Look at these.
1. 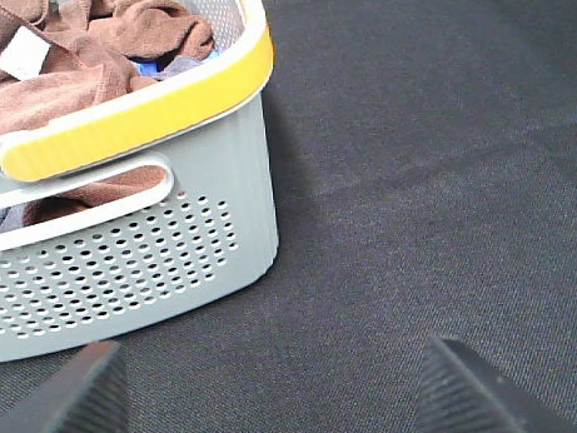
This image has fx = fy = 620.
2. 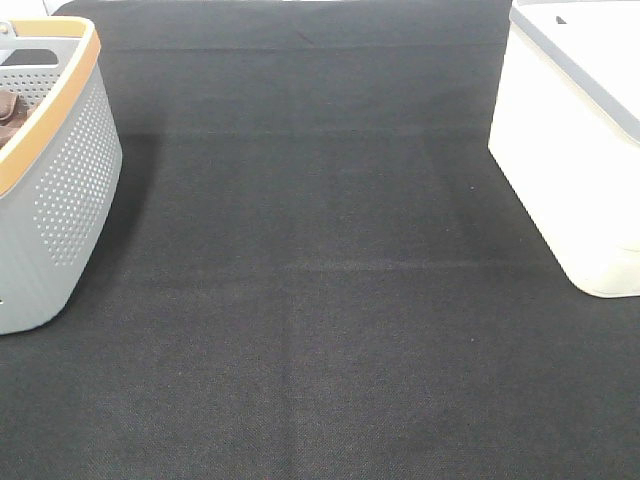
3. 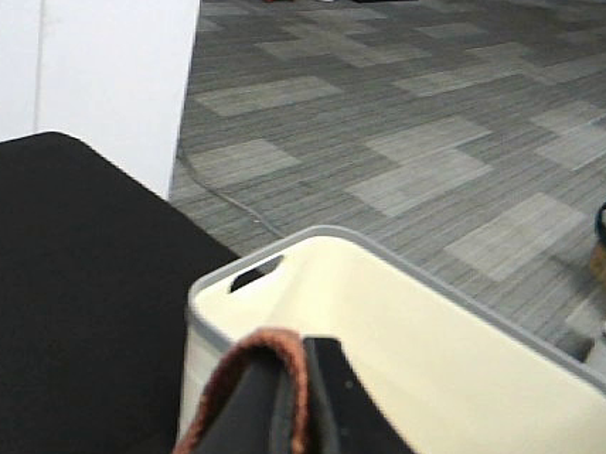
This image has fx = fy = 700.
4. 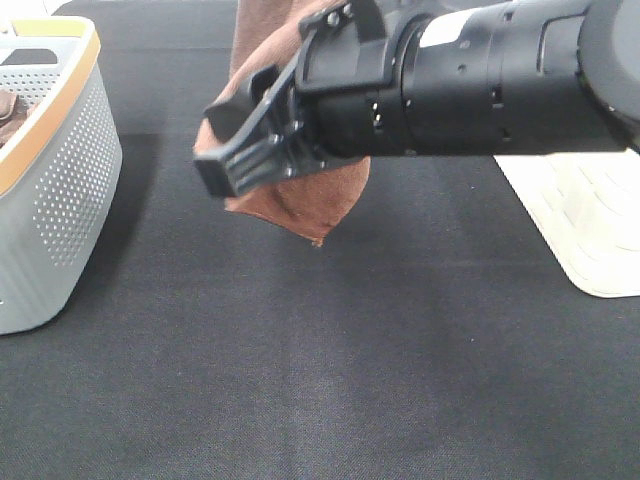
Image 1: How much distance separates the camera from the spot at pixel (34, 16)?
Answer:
56.0 centimetres
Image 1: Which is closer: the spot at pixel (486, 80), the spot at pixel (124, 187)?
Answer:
the spot at pixel (124, 187)
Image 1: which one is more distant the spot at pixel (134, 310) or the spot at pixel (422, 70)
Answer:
the spot at pixel (422, 70)
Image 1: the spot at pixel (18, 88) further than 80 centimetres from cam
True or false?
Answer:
false
